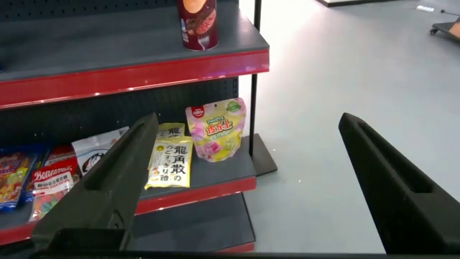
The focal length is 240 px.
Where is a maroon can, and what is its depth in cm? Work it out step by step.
Position in the image: (197, 10)
Opposite edges: (180, 25), (216, 23)
Apparent span = √((216 − 180)² + (25 − 23)²) = 36 px
Physical span ≈ 6.2 cm
Distance = focal length × physical span / apparent span = 240 × 6.2 / 36 = 41.3 cm
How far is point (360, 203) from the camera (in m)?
1.31
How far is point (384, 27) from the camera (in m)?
2.93
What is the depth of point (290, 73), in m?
2.22
